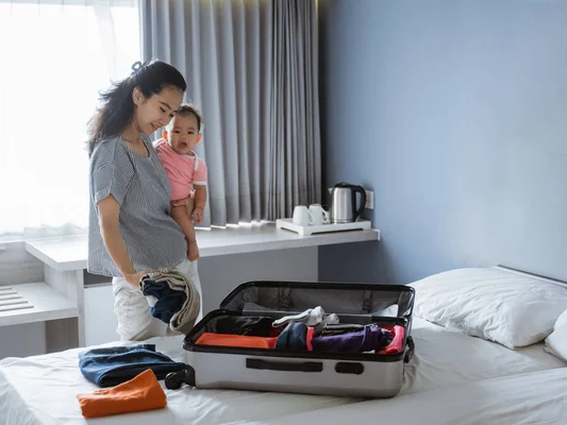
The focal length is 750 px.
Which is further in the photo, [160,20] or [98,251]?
[160,20]

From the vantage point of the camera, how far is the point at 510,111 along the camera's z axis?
2900 mm

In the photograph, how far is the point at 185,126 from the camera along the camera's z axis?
2.78m

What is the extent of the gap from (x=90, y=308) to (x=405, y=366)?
67.1 inches

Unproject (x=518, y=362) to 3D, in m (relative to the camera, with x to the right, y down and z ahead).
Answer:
(0.69, 0.44, 2.22)

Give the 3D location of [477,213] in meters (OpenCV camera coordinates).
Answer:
(0.80, 0.00, 3.10)

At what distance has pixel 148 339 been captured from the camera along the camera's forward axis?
8.04 feet

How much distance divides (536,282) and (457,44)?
1.08 metres

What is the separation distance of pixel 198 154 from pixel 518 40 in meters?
1.62

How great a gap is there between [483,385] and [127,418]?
922mm

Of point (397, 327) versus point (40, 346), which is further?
point (40, 346)

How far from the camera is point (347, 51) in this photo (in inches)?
151

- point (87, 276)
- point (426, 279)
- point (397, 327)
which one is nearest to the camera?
point (397, 327)

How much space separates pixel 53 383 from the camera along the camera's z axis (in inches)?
80.2

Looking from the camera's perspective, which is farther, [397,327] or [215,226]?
[215,226]

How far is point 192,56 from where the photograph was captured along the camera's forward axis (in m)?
3.70

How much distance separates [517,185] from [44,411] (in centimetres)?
190

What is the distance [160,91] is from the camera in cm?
236

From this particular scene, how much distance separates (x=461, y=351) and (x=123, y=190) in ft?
3.75

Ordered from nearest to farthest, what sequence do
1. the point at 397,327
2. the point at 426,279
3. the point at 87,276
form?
the point at 397,327 < the point at 426,279 < the point at 87,276

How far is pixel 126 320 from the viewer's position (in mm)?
2550

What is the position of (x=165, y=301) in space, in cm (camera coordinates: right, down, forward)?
(-35, 27, 227)

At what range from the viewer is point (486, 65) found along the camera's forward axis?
2.99 metres
